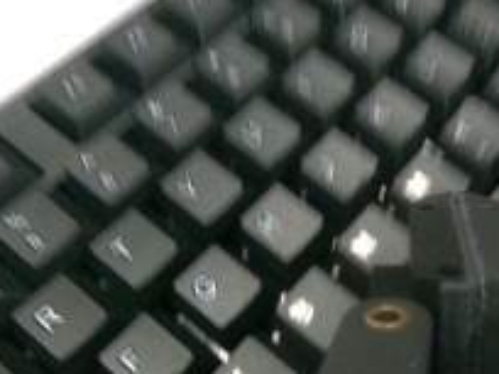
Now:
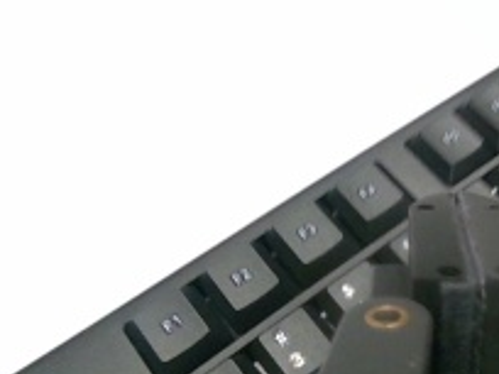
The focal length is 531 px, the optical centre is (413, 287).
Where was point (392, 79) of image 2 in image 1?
[55, 30]
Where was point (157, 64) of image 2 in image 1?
out of view
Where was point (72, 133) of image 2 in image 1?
out of view
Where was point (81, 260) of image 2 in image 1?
out of view
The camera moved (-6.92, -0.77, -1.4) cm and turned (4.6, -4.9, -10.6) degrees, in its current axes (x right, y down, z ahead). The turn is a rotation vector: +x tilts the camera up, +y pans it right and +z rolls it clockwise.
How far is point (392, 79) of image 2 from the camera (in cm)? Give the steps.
In image 1: (55, 30)
Lens distortion: small
Corrected for the turn = (55, 30) rotated by (-4.6, 4.9, 10.6) degrees = (173, 39)
Disparity in x = 173 − 392 = -219 px
Pixels from centre = 173 − 413 = -240 px
Depth = (focal length × move right − pixels from centre × move ahead) ÷ disparity = (531 × (-6.92) − (-240) × (-1.4)) ÷ (-219) = (-3674.52 − 336) ÷ (-219) = -4010.52 ÷ (-219) = 18.3 cm
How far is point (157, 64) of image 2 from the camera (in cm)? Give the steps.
In image 1: out of view, so can't triangulate
Depth by eye ≈ 17.7 cm
